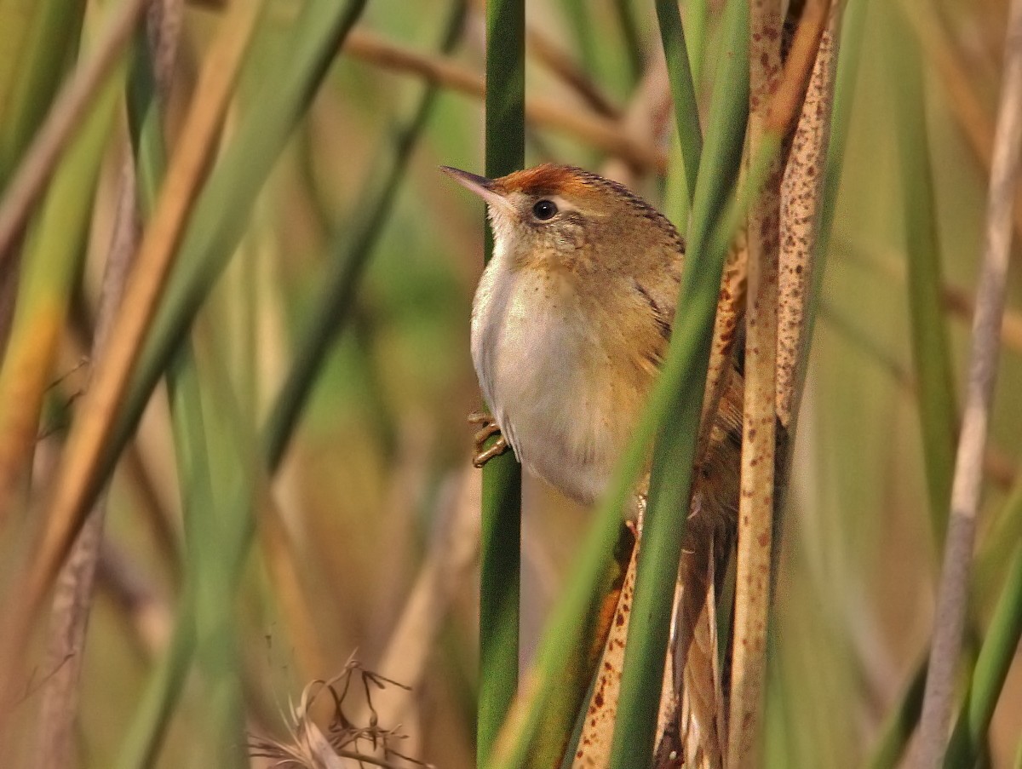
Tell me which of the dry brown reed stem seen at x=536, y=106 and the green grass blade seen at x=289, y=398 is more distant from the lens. The dry brown reed stem.
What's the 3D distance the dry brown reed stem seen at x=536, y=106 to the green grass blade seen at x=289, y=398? About 12.5 centimetres.
